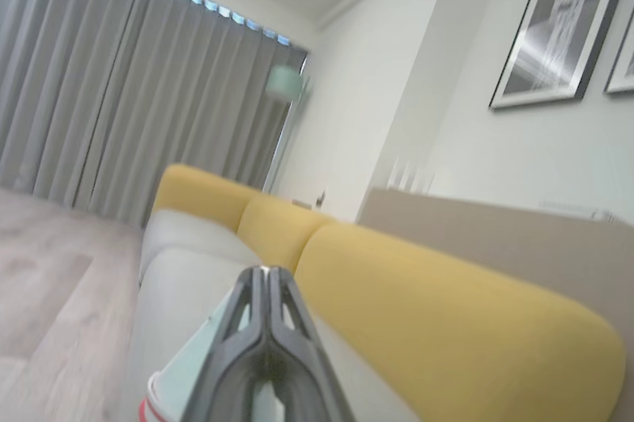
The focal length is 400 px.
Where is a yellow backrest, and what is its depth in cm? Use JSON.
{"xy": [492, 352], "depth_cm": 77.4}
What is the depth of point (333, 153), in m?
2.498
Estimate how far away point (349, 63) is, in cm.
267.8
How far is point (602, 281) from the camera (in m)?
0.893
